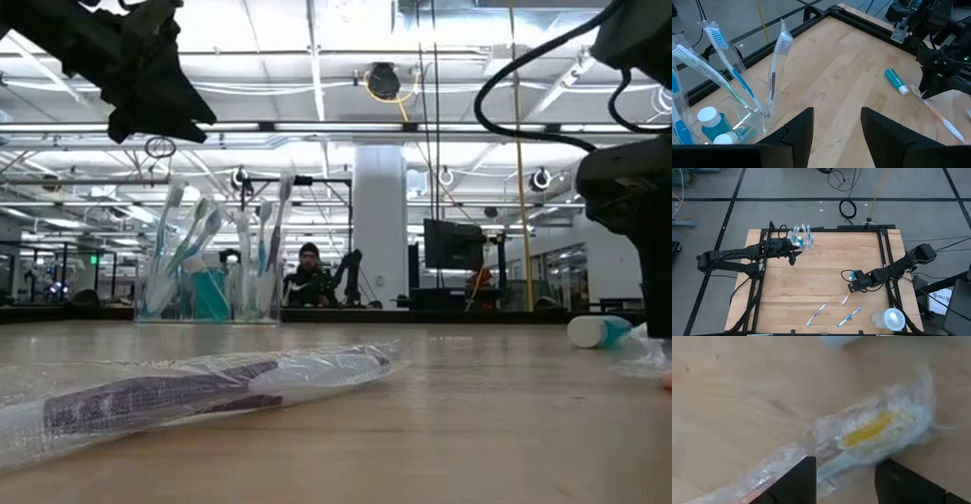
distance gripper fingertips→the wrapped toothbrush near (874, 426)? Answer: ~20 mm
